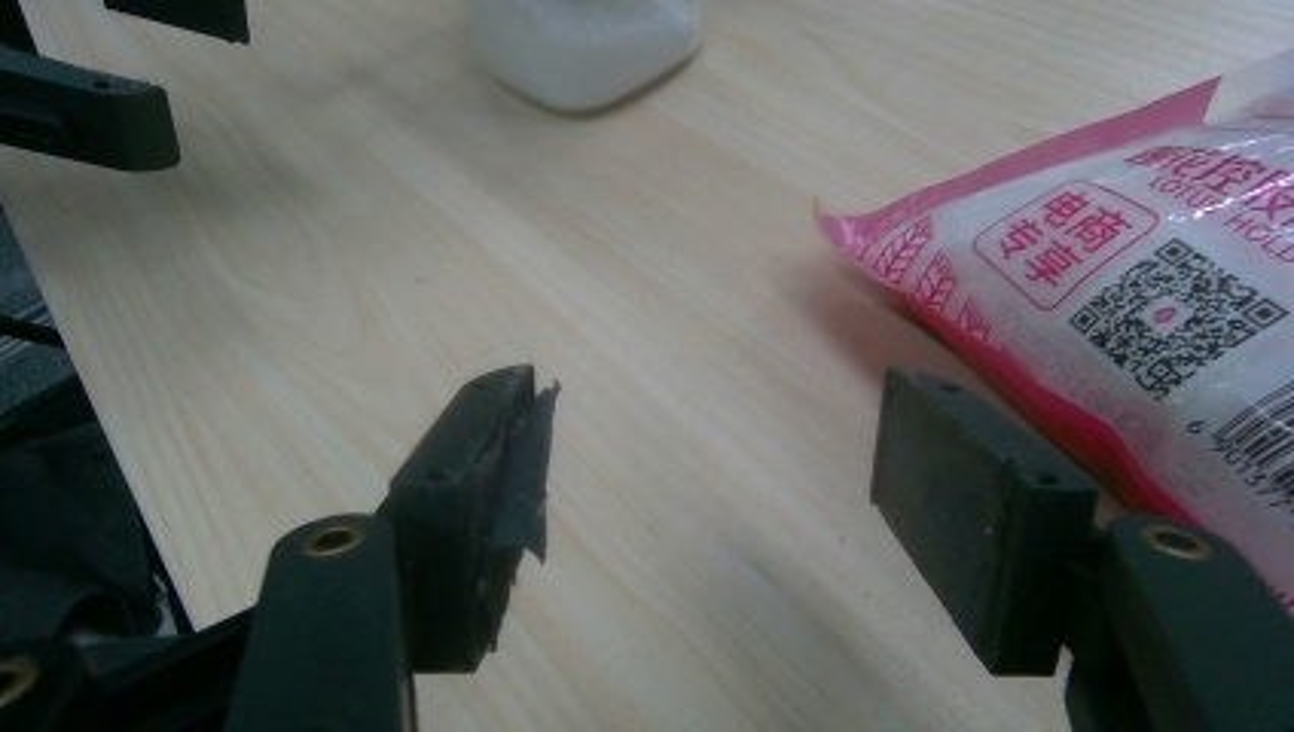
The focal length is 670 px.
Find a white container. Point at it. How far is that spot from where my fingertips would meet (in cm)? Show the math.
Where the fingertips would meet: at (698, 404), depth ≈ 11.2 cm
White container: at (578, 53), depth ≈ 21.7 cm
Ahead = object depth - fingertip depth = 21.7 - 11.2 = 10.5 cm
Right of the fingertips ≈ -3.1 cm
Down from the fingertips ≈ -10.9 cm
Straight-line distance = √(ahead² + right² + down²) = √(10.5² + (-3.1)² + (-10.9)²) = 15.4 cm
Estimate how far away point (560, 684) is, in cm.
13.0
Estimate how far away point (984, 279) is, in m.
0.137
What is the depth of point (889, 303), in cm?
17.4
